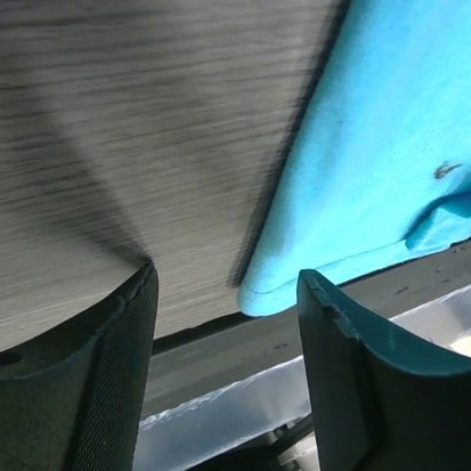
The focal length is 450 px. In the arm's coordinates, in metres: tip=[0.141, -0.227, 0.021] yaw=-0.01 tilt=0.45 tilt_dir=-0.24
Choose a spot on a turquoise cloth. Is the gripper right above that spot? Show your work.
Turquoise cloth: pixel (453, 121)
Where the gripper would land: (216, 248)
Error right in the image ≈ 0.087 m
Error up in the image ≈ 0.028 m
Image right, in the arm's axes = (cos(yaw), sin(yaw)) = (cos(-0.01), sin(-0.01)) = (1.000, -0.010)
Image up, in the arm's axes = (-sin(yaw), cos(yaw)) = (0.010, 1.000)
Move = error right × image right + error up × image up = 0.087 × (1.000, -0.010) + 0.028 × (0.010, 1.000) = (0.087, 0.027) m
Goal = tip + move = (0.141, -0.227) + (0.087, 0.027) = (0.228, -0.200) m
Length of the move = √(0.087² + 0.027²) = 0.091 m
Lined up (within 0.02 m)? 0.091 ≥ 0.02, so no
